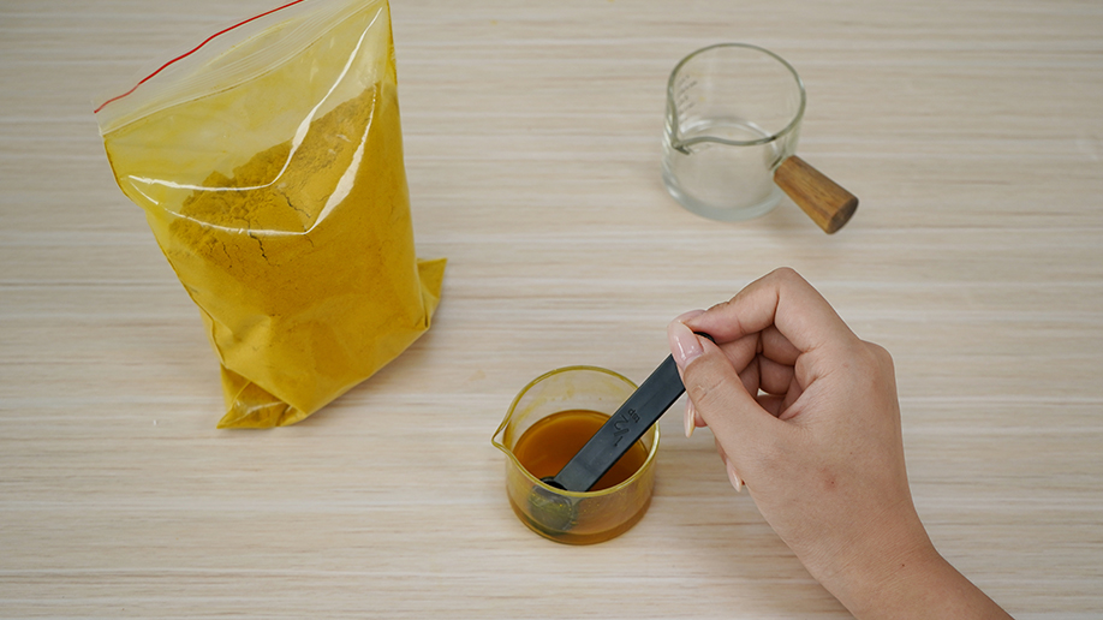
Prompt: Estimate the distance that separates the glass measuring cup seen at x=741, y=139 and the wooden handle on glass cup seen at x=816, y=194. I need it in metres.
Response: 0.065 meters

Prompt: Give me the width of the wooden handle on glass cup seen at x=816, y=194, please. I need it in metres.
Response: 0.017 meters

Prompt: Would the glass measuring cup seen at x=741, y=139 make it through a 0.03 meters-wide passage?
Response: no

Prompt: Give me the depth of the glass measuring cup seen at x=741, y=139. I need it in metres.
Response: 0.497 meters

